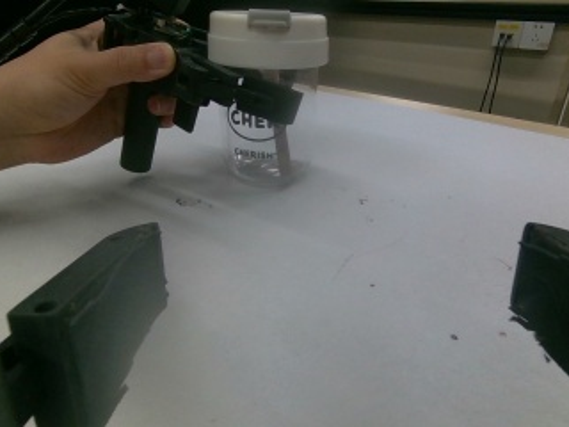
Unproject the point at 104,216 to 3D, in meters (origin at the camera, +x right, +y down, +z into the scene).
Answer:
(-0.123, 0.002, 0.271)

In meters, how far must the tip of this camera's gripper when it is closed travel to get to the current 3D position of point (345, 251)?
0.114

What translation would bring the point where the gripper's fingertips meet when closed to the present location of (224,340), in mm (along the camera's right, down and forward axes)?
(-41, 50, 61)

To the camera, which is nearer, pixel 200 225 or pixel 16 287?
pixel 16 287

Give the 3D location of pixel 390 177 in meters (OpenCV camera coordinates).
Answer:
(0.083, -0.029, 0.300)

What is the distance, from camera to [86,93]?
234mm

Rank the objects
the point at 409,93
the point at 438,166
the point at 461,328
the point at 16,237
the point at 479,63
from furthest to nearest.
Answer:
the point at 409,93 > the point at 479,63 > the point at 438,166 > the point at 16,237 > the point at 461,328

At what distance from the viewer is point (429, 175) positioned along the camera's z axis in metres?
0.298

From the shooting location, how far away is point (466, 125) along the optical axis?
39.1 centimetres

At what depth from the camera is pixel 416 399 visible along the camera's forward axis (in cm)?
14.3

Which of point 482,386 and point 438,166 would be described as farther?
point 438,166

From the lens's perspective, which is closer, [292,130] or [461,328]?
[461,328]

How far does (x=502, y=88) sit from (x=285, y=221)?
1387 mm

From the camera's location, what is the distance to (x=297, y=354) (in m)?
0.164

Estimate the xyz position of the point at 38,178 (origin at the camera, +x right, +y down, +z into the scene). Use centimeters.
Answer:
(-20.4, -2.9, 32.9)

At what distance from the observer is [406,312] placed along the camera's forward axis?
180 mm

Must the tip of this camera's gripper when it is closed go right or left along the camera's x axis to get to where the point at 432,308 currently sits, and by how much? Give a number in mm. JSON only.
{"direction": "right", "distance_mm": 57}

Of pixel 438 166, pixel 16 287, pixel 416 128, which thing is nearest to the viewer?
pixel 16 287

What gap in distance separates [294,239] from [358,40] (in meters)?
1.535

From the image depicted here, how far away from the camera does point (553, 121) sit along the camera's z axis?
1268 mm

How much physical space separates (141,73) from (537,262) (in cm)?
21.7

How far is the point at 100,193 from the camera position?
300mm

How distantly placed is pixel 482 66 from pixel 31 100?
4.786 ft

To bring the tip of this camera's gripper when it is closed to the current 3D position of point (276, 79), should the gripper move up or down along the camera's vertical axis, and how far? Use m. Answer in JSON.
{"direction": "up", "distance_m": 0.094}

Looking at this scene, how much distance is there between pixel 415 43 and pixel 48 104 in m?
1.475

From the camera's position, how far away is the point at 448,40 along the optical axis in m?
1.352

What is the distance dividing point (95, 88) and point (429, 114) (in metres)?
0.338
